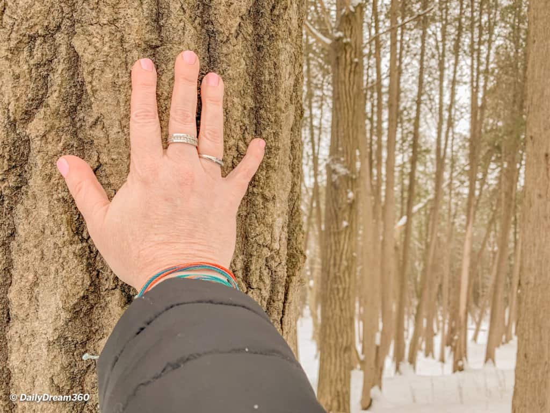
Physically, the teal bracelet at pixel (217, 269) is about sixty-three millimetres in length.
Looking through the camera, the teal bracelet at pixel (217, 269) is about four hundred ninety-three millimetres away.
